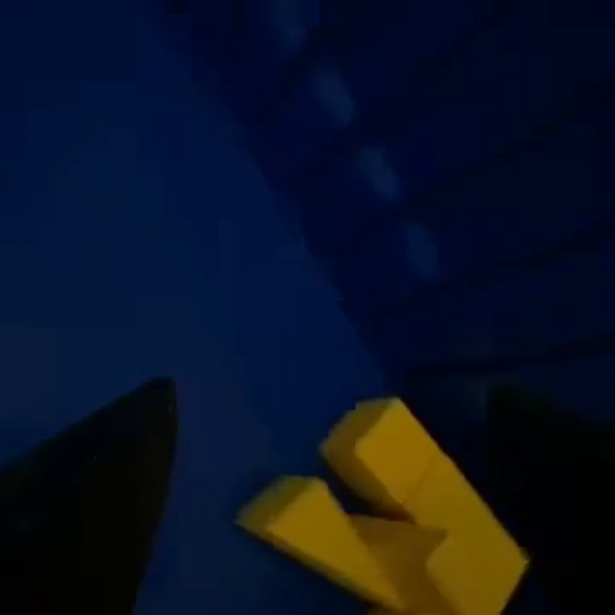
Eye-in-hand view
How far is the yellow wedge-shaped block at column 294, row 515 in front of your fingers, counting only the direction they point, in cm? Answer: 5.2 cm
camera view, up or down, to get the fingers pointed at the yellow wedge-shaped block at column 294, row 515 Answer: down
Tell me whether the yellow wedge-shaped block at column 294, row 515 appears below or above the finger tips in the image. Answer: below
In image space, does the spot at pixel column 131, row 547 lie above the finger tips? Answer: no
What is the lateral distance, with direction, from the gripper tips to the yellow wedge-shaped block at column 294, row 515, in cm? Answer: left: 0.5 cm
